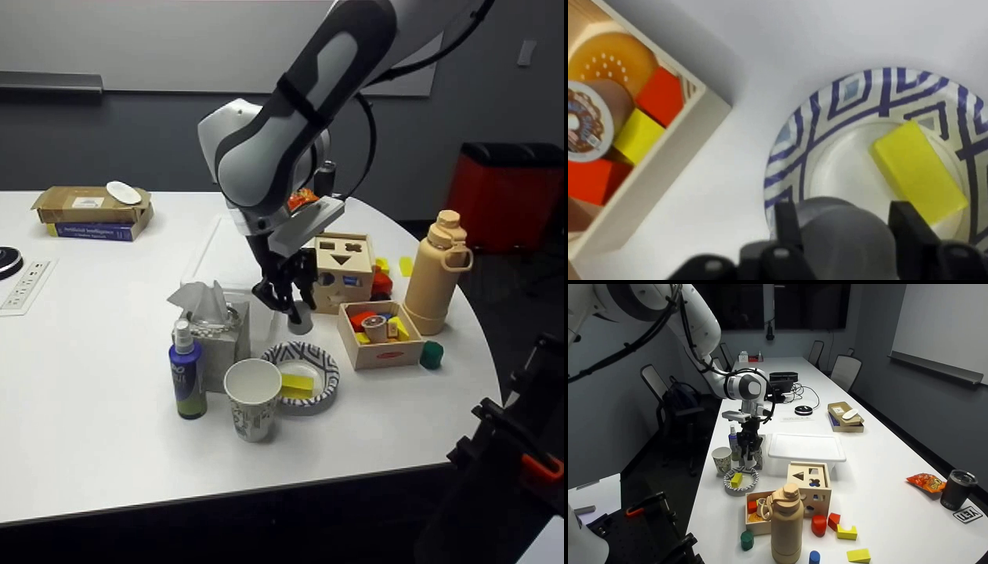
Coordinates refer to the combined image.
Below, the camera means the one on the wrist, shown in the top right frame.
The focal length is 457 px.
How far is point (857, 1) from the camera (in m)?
0.309
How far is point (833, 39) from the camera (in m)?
0.310
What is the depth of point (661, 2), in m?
0.330
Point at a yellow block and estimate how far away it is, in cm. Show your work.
Location: (919, 174)
Edge pixels: (889, 133), (946, 218)
Span in the image = √((946 - 889)² + (218 - 133)²) = 102 px
Actual span ≈ 5.9 cm
Depth = focal length × actual span / span in the image = 457 × 5.9 / 102 = 26.4 cm
